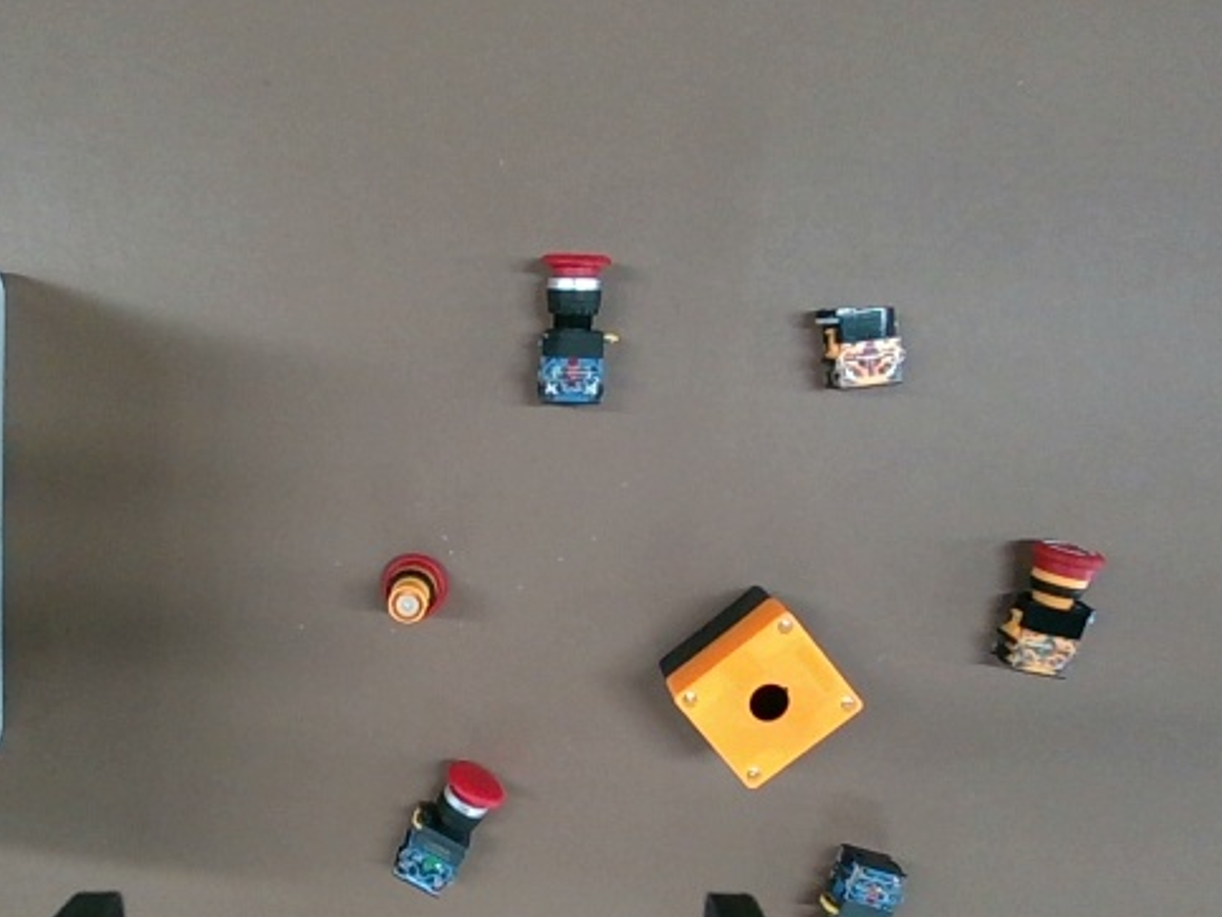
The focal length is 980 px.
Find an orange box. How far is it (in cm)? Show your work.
Position in the image: (751, 680)
Opposite edges: (707, 625), (806, 750)
Size in the image = sqrt((806 - 707)^2 + (750 - 625)^2) = 159 px
True size ≈ 8.9 cm
Depth = focal length * true size / size in the image = 980 * 8.9 / 159 = 54.9 cm
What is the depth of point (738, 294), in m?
0.54
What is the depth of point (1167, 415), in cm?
55.2
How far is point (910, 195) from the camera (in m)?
0.53
